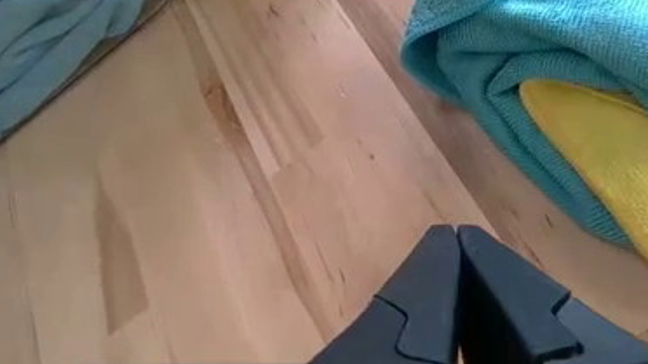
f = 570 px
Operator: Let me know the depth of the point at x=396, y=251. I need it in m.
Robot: Roughly 0.268 meters from the viewpoint.
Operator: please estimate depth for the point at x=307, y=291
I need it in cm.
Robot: 28.6 centimeters.
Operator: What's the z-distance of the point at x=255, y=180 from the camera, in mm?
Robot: I'd say 325 millimeters.
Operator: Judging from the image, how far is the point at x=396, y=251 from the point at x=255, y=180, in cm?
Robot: About 9.8 centimeters, straight-line.
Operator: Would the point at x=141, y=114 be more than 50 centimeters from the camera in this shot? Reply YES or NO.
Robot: NO
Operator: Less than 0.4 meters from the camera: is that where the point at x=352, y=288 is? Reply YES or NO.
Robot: YES
